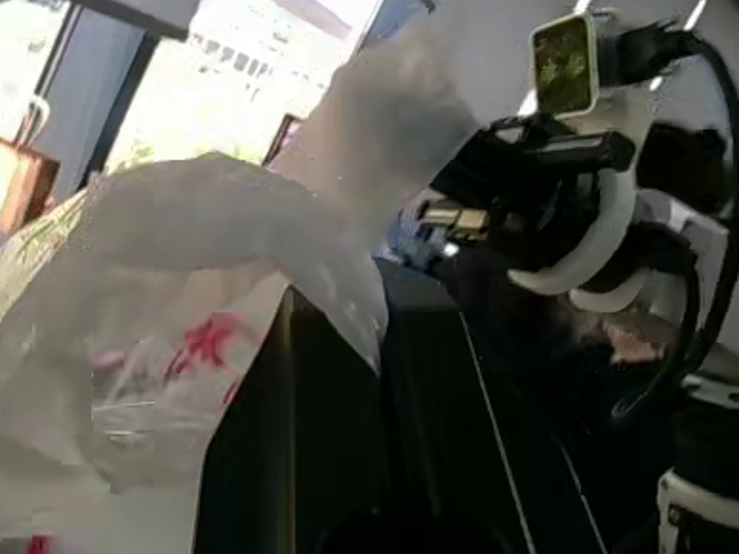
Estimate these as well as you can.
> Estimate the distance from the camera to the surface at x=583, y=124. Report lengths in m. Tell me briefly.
It's 0.320 m away.
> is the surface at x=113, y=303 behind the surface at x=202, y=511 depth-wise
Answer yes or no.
Yes.
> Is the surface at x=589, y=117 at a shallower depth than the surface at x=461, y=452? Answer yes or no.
No.
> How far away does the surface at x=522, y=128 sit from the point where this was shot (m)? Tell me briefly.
The surface at x=522, y=128 sits about 0.307 m away.
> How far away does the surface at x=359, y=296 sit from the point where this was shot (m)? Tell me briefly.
The depth is 0.076 m.
